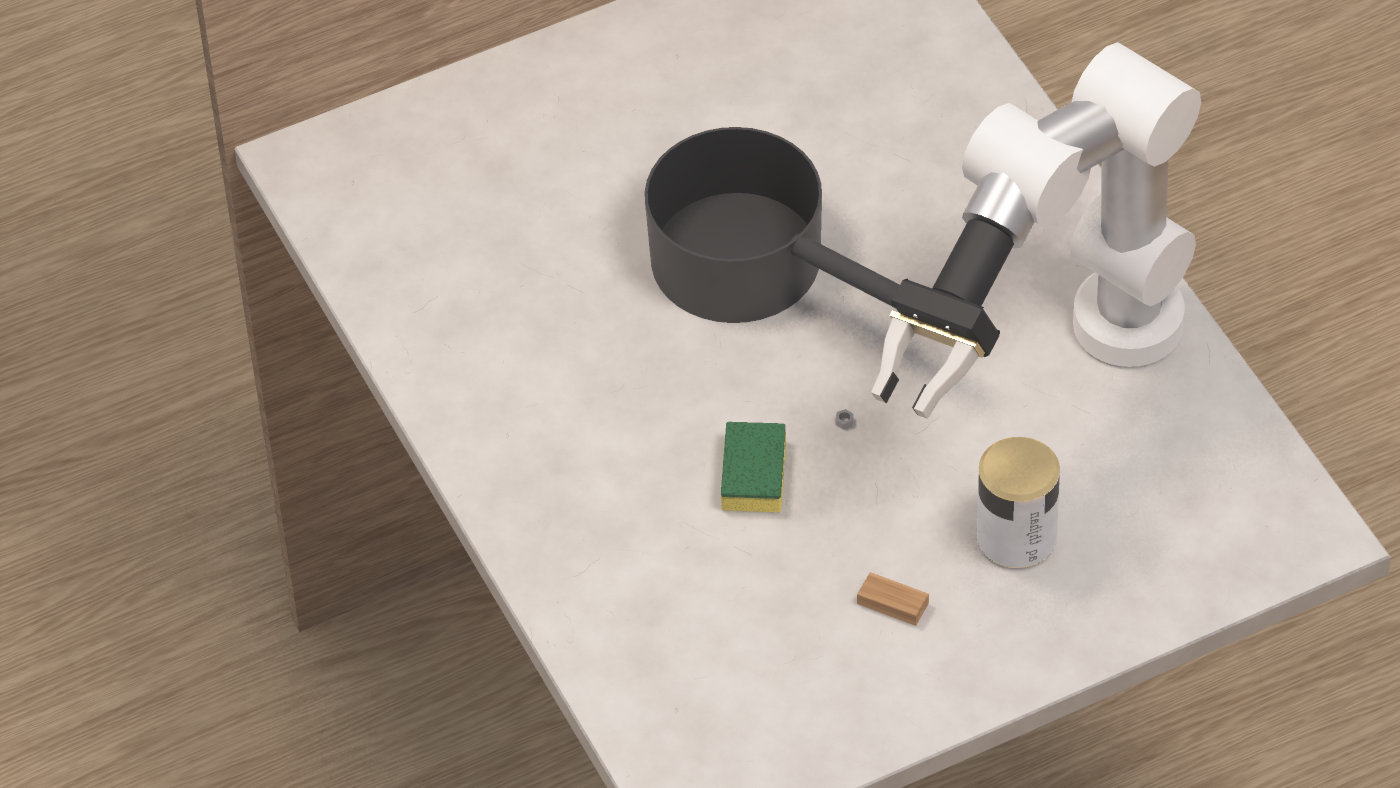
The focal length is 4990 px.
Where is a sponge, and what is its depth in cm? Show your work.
Location: (753, 467)
Opposite edges: (723, 465), (783, 468)
Span in the image = √((783 - 723)² + (468 - 465)²) = 60 px
Real span ≈ 5.6 cm
Depth = focal length · real span / span in the image = 4990 · 5.6 / 60 = 465.7 cm
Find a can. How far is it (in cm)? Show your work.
Location: (1018, 502)
Opposite edges: (1016, 567), (1019, 437)
Span in the image = √((1019 - 1016)² + (567 - 437)²) = 130 px
Real span ≈ 12.4 cm
Depth = focal length · real span / span in the image = 4990 · 12.4 / 130 = 476.0 cm
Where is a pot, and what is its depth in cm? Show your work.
Location: (742, 227)
Opposite edges: (760, 130), (779, 312)
Span in the image = √((779 - 760)² + (312 - 130)²) = 183 px
Real span ≈ 18.2 cm
Depth = focal length · real span / span in the image = 4990 · 18.2 / 183 = 496.3 cm
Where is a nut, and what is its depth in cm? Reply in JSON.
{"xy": [844, 415], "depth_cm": 471.5}
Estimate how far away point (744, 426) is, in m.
4.679
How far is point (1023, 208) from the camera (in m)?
4.489
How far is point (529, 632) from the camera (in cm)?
457.2
